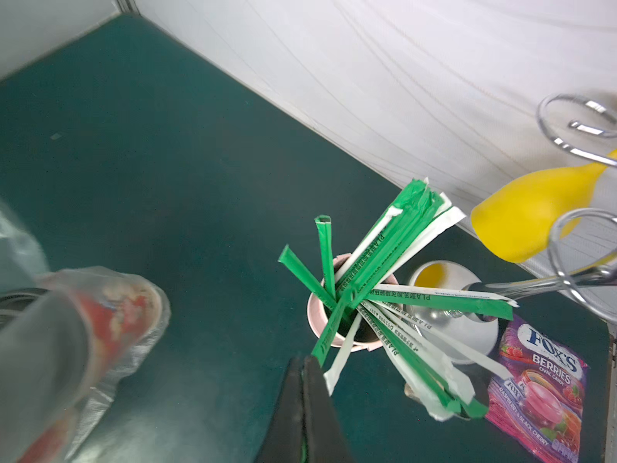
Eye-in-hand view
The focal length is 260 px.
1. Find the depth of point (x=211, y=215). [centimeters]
42.1 cm.
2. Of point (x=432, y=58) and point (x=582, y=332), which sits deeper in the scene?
Point (x=582, y=332).
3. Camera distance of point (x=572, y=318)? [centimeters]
46.3 cm.
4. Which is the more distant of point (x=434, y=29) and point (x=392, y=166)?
Point (x=392, y=166).
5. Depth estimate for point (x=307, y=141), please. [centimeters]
51.0 cm.
